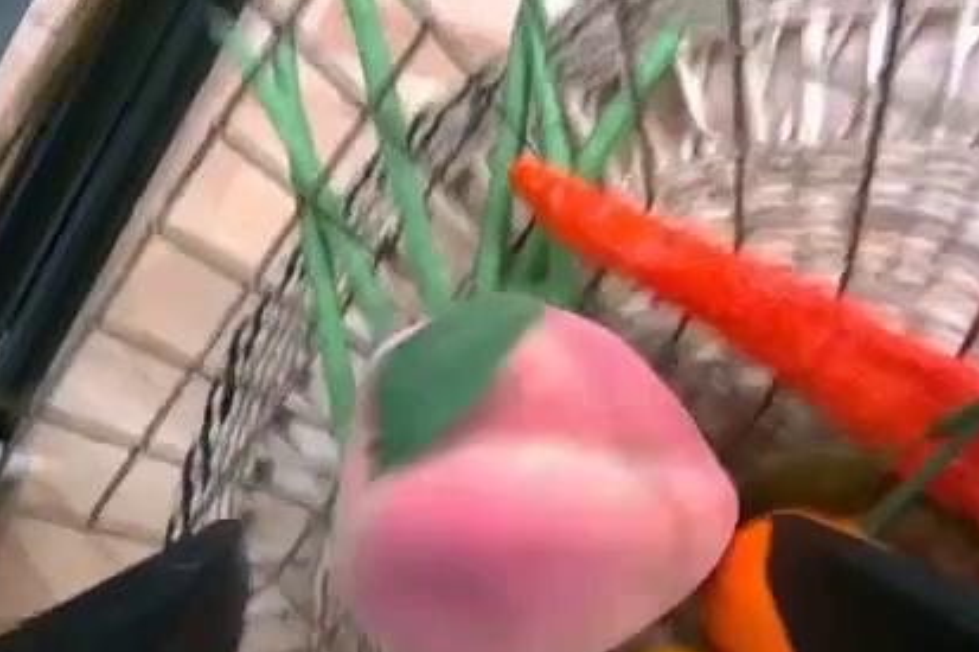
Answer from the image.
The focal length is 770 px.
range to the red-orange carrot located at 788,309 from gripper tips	8.6 cm
